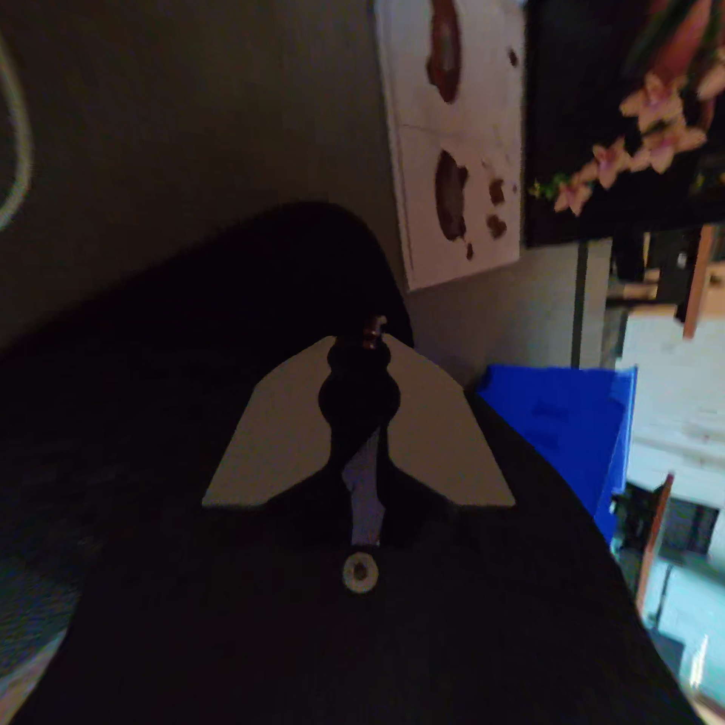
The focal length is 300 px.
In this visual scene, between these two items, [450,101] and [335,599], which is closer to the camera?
[335,599]

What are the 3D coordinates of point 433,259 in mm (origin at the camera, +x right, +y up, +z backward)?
(51, 74, -219)

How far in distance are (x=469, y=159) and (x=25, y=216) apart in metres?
0.254

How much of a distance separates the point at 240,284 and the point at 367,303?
0.069 m

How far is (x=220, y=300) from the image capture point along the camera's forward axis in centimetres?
11.5

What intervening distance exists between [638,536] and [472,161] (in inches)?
97.05

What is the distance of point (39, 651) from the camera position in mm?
99

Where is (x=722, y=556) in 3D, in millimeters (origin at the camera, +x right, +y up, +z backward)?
(4350, -2350, -3679)

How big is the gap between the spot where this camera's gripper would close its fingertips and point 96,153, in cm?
11.2

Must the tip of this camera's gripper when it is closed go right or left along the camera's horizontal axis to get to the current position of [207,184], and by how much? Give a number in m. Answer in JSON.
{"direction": "left", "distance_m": 0.060}

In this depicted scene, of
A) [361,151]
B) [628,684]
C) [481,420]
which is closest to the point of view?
[628,684]

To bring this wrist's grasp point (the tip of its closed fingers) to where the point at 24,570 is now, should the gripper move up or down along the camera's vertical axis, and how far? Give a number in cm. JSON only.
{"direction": "down", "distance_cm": 7.3}

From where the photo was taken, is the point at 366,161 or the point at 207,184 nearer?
the point at 207,184

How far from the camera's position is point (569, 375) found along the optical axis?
0.750 ft

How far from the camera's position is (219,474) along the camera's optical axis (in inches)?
2.71

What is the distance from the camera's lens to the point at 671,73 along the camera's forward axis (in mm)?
209

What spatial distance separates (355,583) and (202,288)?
10.4cm

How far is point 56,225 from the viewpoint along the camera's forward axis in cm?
9.4

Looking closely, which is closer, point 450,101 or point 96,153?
point 96,153

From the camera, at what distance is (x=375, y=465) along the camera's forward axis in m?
0.208

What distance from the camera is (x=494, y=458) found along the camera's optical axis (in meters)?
0.073

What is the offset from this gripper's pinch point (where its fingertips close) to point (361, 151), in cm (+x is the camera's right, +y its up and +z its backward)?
(0.1, 10.4, -2.2)

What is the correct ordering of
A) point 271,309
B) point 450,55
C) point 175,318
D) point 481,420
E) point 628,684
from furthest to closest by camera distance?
point 450,55 > point 271,309 > point 175,318 > point 481,420 > point 628,684

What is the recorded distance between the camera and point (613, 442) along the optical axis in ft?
0.600

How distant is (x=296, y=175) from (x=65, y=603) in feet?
0.606

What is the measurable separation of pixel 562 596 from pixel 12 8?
0.621ft

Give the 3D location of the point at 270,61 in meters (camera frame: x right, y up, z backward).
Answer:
(-0.039, 0.127, -0.129)
